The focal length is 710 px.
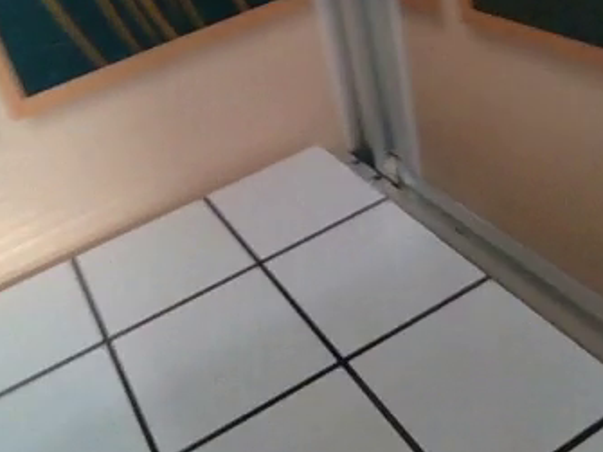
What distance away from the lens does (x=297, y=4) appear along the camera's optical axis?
1.614ft

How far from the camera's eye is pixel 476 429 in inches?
12.46

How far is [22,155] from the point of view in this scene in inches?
17.69

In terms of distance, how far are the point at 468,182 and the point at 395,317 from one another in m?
0.158

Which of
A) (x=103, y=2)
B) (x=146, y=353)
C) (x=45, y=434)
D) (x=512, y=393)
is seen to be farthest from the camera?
(x=103, y=2)

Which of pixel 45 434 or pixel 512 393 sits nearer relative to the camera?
pixel 512 393

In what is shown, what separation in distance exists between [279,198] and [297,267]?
75mm

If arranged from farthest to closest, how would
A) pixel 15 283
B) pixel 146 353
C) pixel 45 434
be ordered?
pixel 15 283 → pixel 146 353 → pixel 45 434

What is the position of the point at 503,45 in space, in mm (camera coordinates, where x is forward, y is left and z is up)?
(405, -116, 104)

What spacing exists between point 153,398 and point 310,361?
8.3 cm

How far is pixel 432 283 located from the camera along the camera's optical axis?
1.295ft

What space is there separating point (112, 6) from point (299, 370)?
25.0cm

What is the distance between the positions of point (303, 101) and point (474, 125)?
0.435 ft

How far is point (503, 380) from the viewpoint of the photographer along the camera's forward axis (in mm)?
334

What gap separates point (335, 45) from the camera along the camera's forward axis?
51.2 centimetres

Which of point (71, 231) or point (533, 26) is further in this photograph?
point (71, 231)

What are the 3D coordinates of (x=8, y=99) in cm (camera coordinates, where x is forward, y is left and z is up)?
(43.0, 18.0, 7.8)

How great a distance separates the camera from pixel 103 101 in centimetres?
45.9

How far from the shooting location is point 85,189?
0.479 meters

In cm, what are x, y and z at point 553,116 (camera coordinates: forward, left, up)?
(39.3, -14.0, 6.1)

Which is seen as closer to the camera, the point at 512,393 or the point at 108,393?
the point at 512,393

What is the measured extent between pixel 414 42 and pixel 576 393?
26.2 cm

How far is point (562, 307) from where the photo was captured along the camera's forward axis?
385 mm
